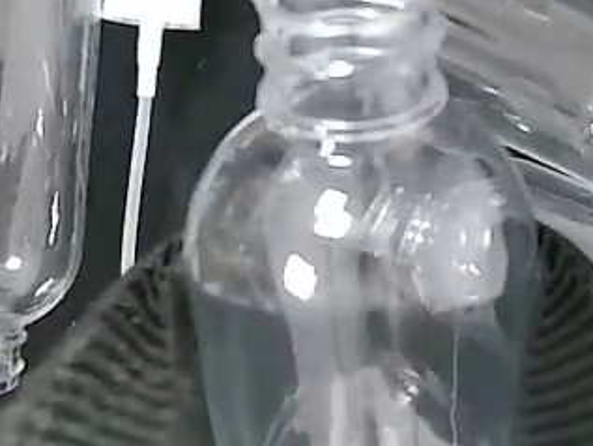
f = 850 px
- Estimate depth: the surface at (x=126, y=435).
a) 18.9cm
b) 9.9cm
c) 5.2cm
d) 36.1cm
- b) 9.9cm
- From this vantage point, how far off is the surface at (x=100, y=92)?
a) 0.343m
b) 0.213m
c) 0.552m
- b) 0.213m
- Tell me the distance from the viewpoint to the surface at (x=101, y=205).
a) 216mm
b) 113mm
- a) 216mm
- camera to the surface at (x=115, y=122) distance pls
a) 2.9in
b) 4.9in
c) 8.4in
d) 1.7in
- c) 8.4in
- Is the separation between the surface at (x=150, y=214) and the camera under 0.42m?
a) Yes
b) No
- a) Yes
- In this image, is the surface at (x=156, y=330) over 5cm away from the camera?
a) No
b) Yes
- b) Yes
